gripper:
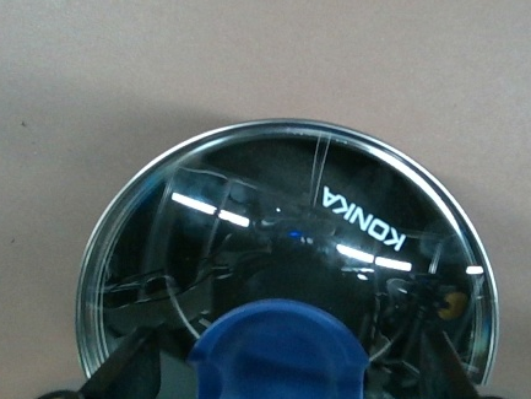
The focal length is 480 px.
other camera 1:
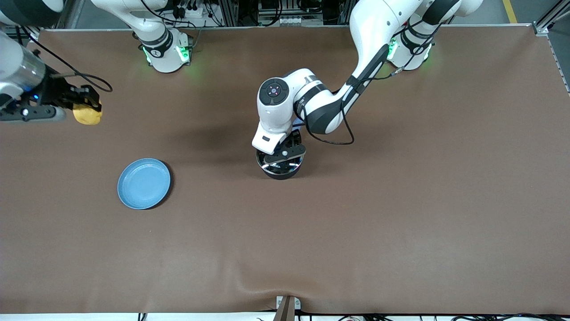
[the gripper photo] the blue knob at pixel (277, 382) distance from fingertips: 1.5 centimetres
